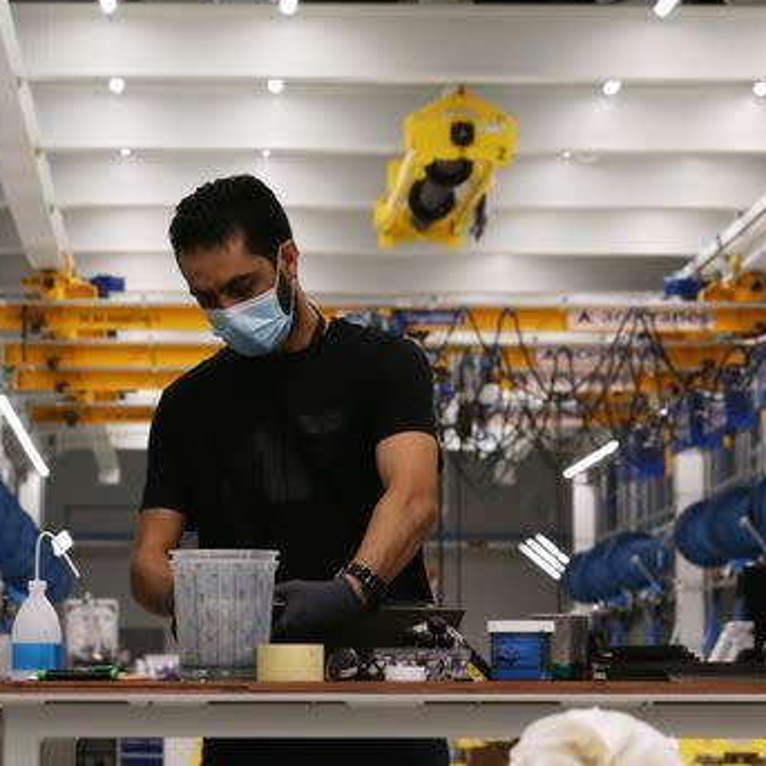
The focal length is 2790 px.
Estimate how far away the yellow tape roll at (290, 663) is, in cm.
467.2
